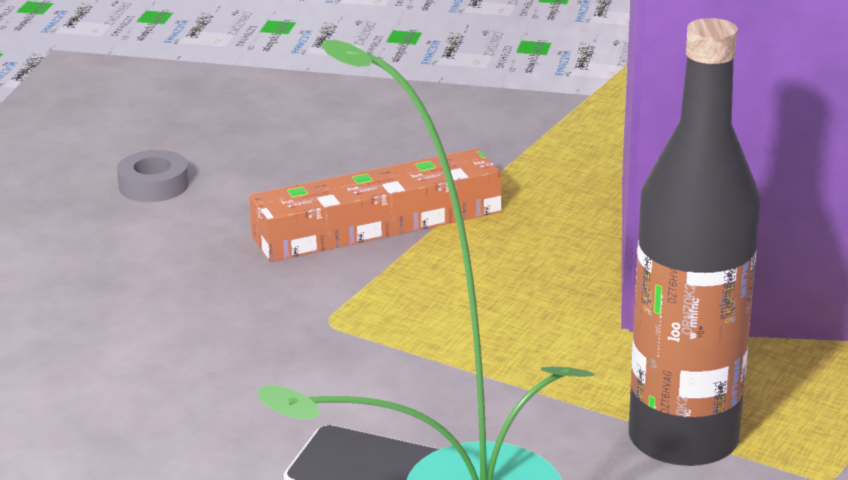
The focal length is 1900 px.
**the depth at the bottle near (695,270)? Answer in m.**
1.19 meters

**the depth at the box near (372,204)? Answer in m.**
1.52 meters

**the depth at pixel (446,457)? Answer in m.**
1.14 meters

